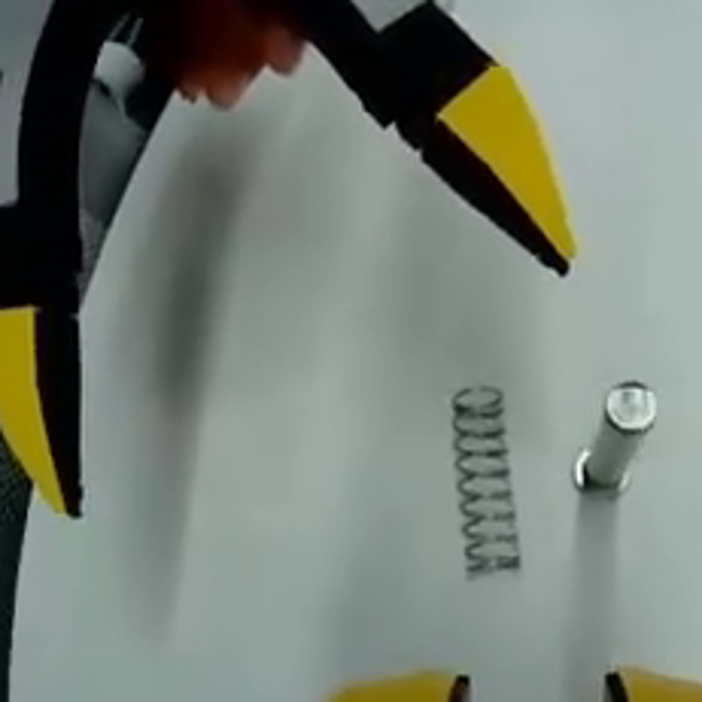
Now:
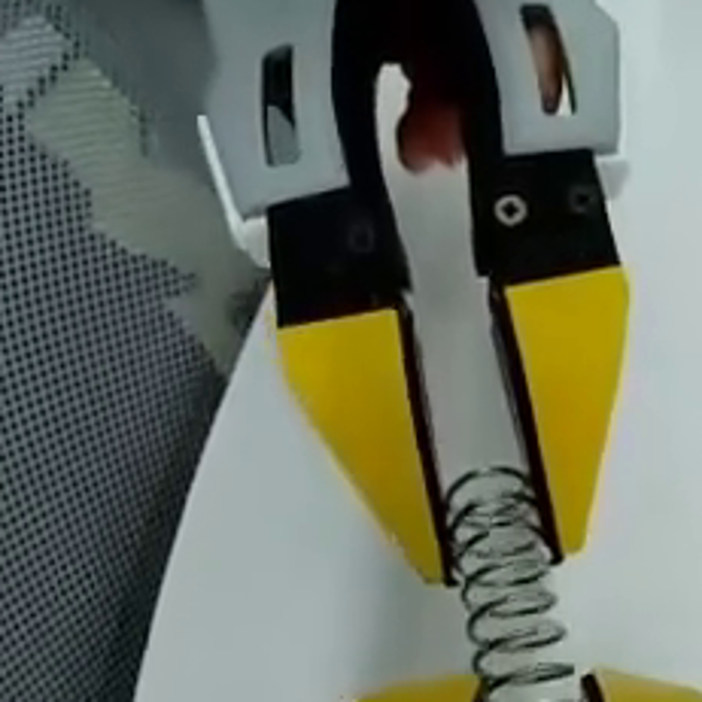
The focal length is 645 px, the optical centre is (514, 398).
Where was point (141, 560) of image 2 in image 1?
[3, 560]
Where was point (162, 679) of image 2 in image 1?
[24, 669]
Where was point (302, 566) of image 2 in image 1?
[120, 540]
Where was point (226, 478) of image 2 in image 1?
hidden
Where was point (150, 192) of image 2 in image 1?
out of view
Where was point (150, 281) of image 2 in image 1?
out of view
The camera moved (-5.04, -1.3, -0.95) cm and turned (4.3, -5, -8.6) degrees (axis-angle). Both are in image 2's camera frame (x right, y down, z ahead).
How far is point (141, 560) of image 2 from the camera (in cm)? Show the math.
In image 1: (3, 560)
Lens distortion: too large to triangulate
Depth ~ 21.3 cm
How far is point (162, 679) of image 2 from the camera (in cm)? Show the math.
In image 1: (24, 669)
Lens distortion: too large to triangulate
Depth ~ 17.7 cm
